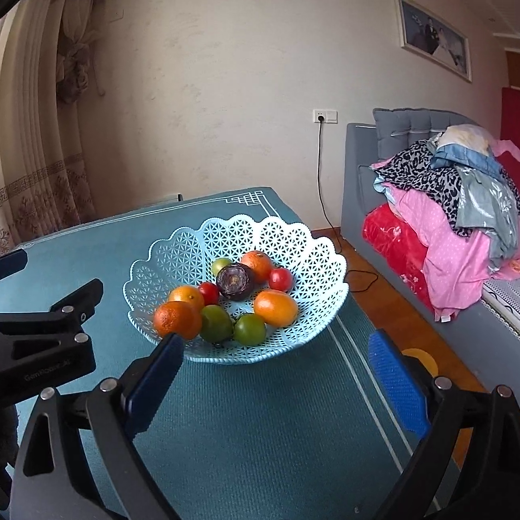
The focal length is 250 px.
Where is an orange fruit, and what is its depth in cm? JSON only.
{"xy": [277, 307], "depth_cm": 22.1}
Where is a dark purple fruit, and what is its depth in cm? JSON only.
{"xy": [234, 280], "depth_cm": 25.5}
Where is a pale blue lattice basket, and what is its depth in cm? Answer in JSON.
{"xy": [181, 259], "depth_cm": 28.6}
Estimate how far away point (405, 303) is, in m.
1.219
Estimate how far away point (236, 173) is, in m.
1.441
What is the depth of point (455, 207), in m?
0.824
